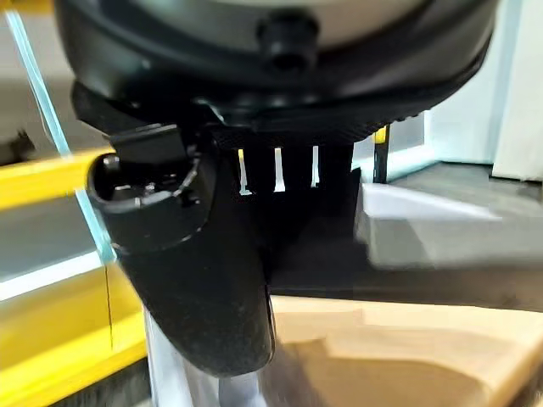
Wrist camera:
Between pixel (195, 69) and pixel (456, 299), the one more in the foreground is pixel (195, 69).
Between pixel (359, 276) and pixel (480, 28), the one more in the foreground is pixel (480, 28).
Between pixel (226, 156) and pixel (403, 242), the one more in the foreground is pixel (226, 156).
Pixel (403, 242) and pixel (359, 276) sit about 2.4 cm from each other.
The distance from the camera to pixel (353, 138) is 7.7 cm.
